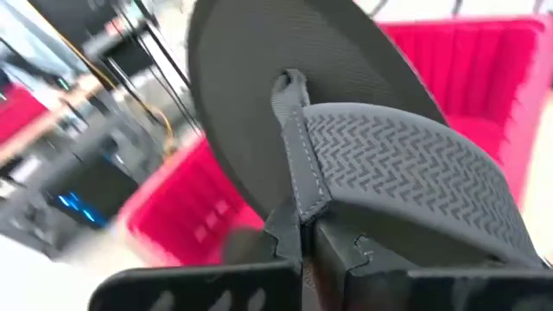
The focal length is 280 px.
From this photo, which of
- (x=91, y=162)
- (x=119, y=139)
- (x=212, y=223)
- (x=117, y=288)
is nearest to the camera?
(x=117, y=288)

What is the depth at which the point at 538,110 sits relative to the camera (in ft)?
0.996

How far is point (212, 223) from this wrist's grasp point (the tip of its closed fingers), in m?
0.462

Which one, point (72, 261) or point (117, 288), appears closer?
point (117, 288)

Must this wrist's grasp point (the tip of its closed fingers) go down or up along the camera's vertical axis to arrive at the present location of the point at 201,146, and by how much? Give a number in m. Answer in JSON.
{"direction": "up", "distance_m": 0.039}

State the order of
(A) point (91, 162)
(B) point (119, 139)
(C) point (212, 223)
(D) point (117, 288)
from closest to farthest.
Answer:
(D) point (117, 288), (C) point (212, 223), (A) point (91, 162), (B) point (119, 139)

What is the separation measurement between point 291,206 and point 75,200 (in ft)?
8.270

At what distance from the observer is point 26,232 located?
2150mm

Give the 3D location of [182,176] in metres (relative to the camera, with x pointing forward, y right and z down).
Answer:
(0.464, -0.160, 0.031)

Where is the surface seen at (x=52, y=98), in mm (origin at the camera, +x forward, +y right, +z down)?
(2199, -1801, -478)

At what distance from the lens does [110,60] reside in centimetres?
247.9

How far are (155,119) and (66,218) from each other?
3.907ft

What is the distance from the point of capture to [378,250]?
6.5cm

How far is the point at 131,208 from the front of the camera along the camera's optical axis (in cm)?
42.4

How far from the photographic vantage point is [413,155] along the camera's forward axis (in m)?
0.080

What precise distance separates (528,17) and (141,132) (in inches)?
109.73

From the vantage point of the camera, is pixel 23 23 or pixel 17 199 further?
pixel 23 23

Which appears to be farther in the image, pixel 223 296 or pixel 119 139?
pixel 119 139

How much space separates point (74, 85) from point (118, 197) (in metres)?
0.975

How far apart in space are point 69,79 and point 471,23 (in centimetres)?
284.0

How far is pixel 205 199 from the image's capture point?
0.512 meters

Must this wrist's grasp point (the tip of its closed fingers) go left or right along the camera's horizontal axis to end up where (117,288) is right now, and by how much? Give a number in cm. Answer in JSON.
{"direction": "left", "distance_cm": 3.1}

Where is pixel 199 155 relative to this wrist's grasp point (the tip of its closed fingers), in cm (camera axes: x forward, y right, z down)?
(36.9, -14.6, -2.4)

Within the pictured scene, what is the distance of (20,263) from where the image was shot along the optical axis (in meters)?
2.359

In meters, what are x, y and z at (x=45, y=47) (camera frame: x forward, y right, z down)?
(3.107, -2.622, -1.238)

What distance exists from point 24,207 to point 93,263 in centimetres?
79.0

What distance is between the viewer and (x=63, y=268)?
6.988ft
